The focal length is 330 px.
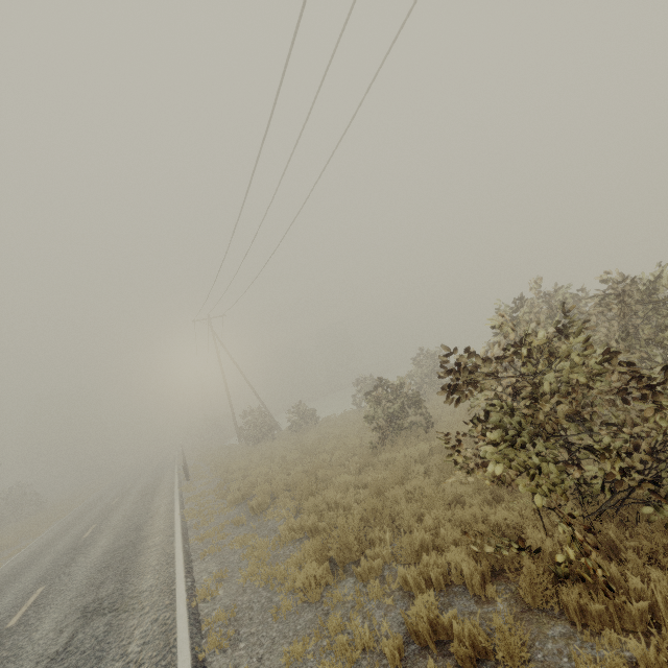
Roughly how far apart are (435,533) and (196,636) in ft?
13.7

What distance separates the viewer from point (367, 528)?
6.66 metres

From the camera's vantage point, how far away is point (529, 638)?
137 inches

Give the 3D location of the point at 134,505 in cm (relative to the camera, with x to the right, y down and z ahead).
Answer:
(-1051, 903, 1756)

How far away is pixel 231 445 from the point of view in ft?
97.7

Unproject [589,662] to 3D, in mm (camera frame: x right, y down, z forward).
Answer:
(2083, 2680, 2727)

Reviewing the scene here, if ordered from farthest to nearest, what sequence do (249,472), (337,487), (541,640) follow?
1. (249,472)
2. (337,487)
3. (541,640)

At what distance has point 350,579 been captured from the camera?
17.9 feet

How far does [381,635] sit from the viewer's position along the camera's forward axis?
13.6 feet

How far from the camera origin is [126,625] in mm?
6062

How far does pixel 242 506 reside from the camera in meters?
11.5

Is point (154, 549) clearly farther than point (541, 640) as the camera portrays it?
Yes

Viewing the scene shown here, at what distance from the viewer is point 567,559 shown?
3768 millimetres

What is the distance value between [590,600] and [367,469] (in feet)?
23.9

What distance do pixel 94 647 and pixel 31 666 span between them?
3.81ft

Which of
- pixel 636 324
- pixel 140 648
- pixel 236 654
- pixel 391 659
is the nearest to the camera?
pixel 391 659

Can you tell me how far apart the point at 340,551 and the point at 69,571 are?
32.6ft

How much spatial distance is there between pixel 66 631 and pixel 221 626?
12.4ft

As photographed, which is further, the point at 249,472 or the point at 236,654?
the point at 249,472

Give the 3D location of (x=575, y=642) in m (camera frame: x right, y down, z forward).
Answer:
(2.38, 3.04, 3.29)

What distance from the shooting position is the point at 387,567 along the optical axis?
214 inches
